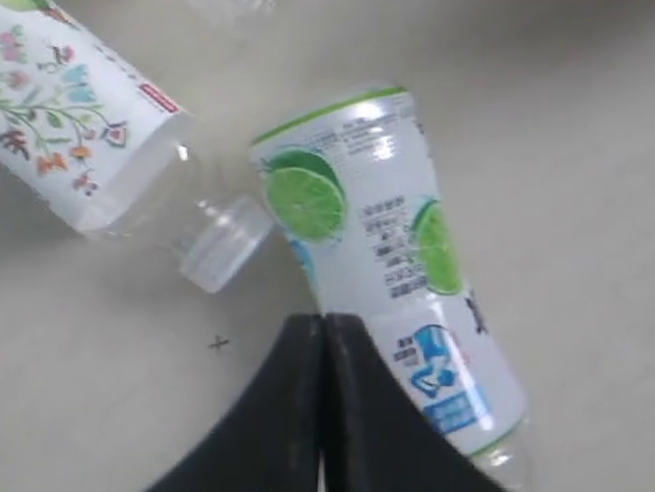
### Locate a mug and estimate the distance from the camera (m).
I can't tell, because I don't see any mug.

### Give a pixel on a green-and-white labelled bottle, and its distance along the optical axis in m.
<386, 244>, 0.241 meters

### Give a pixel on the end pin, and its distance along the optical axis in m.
I can't see the end pin here.

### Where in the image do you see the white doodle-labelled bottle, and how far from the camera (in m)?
<32, 97>, 0.237 meters

